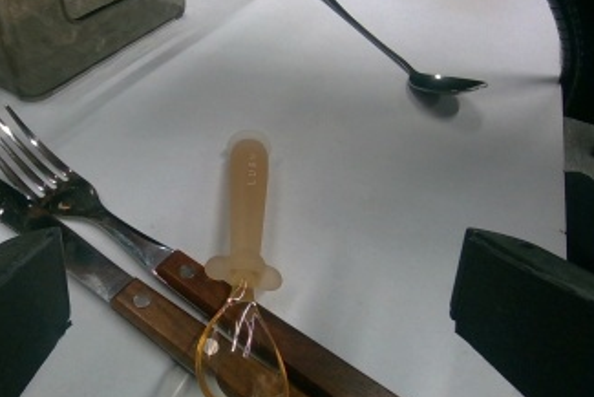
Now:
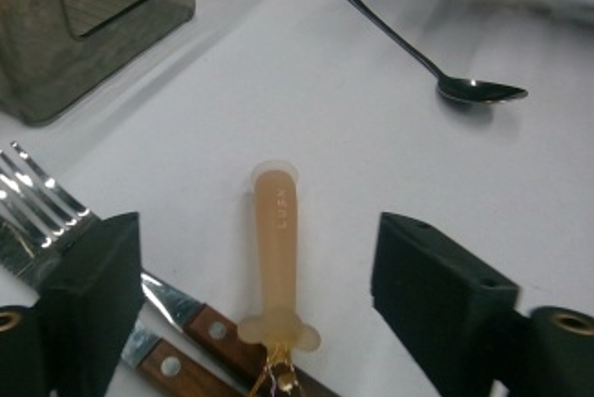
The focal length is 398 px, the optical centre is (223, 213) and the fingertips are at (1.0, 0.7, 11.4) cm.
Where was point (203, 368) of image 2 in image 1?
[172, 303]
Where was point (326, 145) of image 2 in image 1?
[300, 124]
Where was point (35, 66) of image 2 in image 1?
[32, 48]
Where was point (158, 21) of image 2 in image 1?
[149, 15]
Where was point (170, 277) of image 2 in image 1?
[148, 229]
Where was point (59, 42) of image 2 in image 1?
[55, 25]
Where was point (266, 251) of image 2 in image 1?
[235, 203]
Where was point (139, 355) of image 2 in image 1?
[114, 291]
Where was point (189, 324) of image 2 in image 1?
[161, 266]
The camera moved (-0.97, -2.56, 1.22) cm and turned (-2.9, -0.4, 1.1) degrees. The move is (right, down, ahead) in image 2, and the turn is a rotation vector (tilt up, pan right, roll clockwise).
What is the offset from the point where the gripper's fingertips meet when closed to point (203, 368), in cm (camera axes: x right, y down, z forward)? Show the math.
Match in image 1: (172, 303)
Lens distortion: small
Corrected for the turn = (172, 303) rotated by (2.9, 0.4, -1.1) degrees = (177, 283)
Parallax in y = 283 - 368 = -85 px
Pixels from centre = 283 - 213 = 70 px
Depth = (focal length * move down - pixels from centre * move ahead) / parallax = (398 * (-2.56) - 70 * 1.22) / (-85) = (-1018.88 - 85.4) / (-85) = -1104.28 / (-85) = 13.0 cm
Right of the camera = (x - centre x) * depth / focal length = (203 - 223) * 13.0 / 398 = -0.7 cm
Down from the camera = (y - centre y) * depth / focal length = (368 - 213) * 13.0 / 398 = 5.1 cm
Offset = (right, down, depth) - fingertips = (-0.7, 5.1, 13.0) - (1.0, 0.7, 11.4) = (-1.7, 4.4, 1.6) cm
Would the fingertips close on that exact spot? no
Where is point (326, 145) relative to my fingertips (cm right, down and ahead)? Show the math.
Match in image 1: (300, 124)
Lens distortion: small
Corrected for the turn = (300, 124) rotated by (2.9, 0.4, -1.1) degrees = (302, 101)
Parallax in y = 101 - 145 = -44 px
Pixels from centre = 101 - 213 = -112 px
Depth = (focal length * move down - pixels from centre * move ahead) / parallax = (398 * (-2.56) - (-112) * 1.22) / (-44) = (-1018.88 - (-136.64)) / (-44) = -882.24 / (-44) = 20.1 cm
Right of the camera = (x - centre x) * depth / focal length = (326 - 223) * 20.1 / 398 = 5.2 cm
Down from the camera = (y - centre y) * depth / focal length = (145 - 213) * 20.1 / 398 = -3.4 cm
Offset = (right, down, depth) - fingertips = (5.2, -3.4, 20.1) - (1.0, 0.7, 11.4) = (4.2, -4.1, 8.7) cm
Would the fingertips close on that exact spot? no
